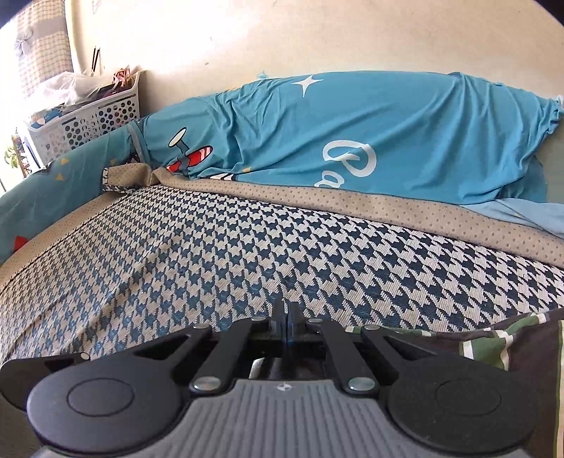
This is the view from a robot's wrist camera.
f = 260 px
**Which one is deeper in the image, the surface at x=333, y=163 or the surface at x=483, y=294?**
The surface at x=333, y=163

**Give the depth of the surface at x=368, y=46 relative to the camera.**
292 mm

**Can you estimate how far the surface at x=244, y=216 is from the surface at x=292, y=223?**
74 mm

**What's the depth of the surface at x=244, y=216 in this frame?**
348 mm

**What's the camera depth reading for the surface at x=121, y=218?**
431 mm

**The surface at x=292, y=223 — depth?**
312 mm

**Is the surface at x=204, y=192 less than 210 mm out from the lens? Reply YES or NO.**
NO

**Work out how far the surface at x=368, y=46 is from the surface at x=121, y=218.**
516 mm

